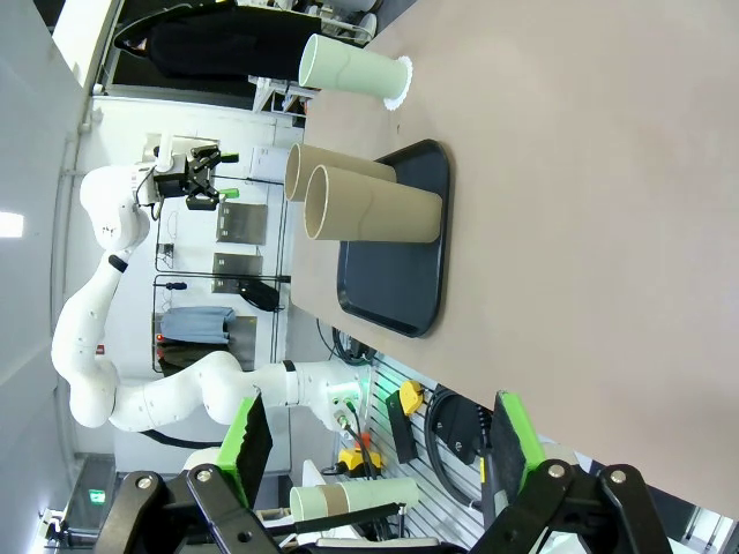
To grasp the tan cup at (350, 207), what opening width is needed? Answer in millimeters. Digits only.
72

Figure out the length of the tan cup at (350, 207). Answer in millimeters. Digits only.
167

Please tell me the depth of the tan cup at (350, 207) as seen from the camera. Answer in millimeters. Digits only.
444

